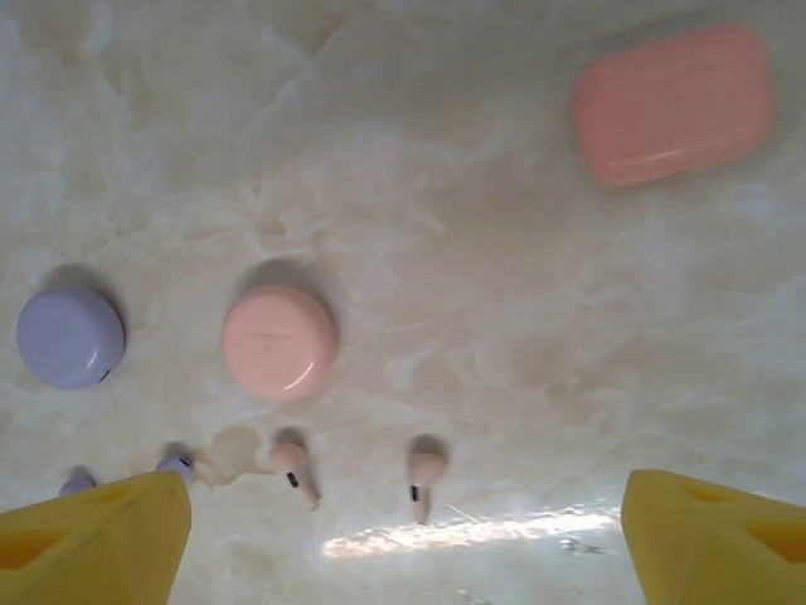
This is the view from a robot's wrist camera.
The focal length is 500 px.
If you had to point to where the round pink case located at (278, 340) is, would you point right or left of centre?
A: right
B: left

B

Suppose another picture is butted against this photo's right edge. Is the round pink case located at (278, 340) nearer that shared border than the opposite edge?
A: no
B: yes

A

